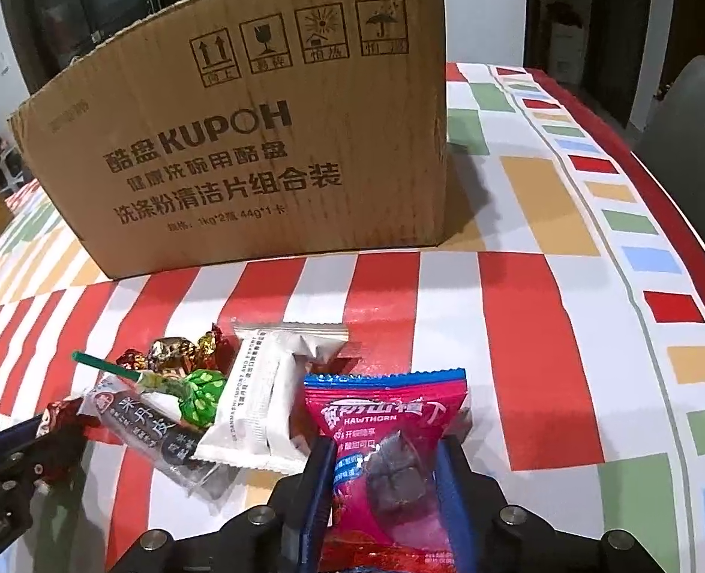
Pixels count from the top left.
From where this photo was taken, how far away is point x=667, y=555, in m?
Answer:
0.072
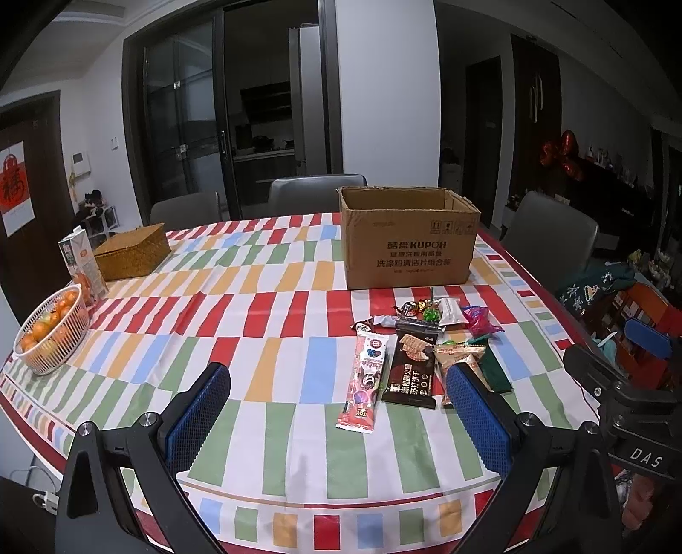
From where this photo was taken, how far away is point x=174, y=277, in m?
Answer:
0.539
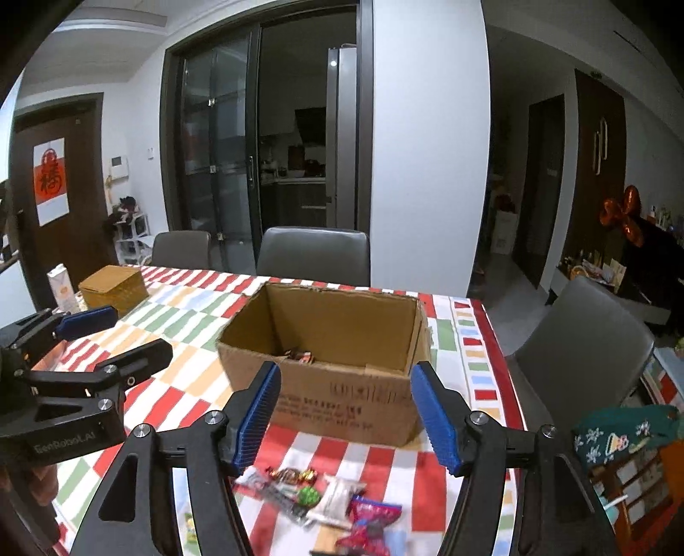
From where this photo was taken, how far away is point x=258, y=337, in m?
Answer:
0.373
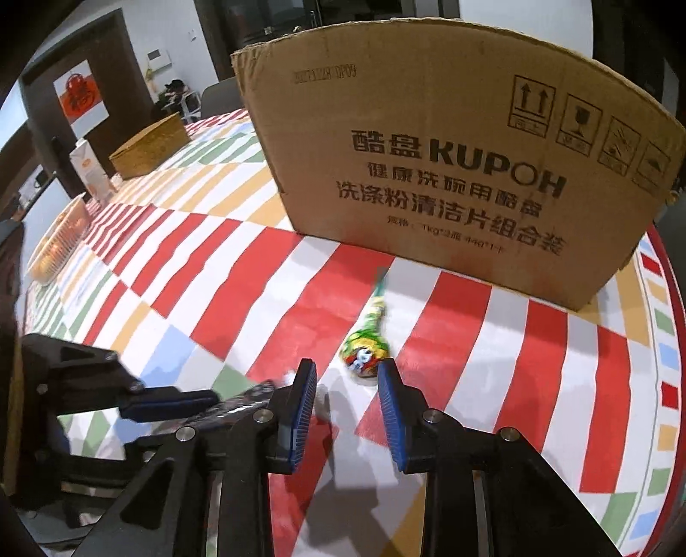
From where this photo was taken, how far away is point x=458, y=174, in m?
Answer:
0.105
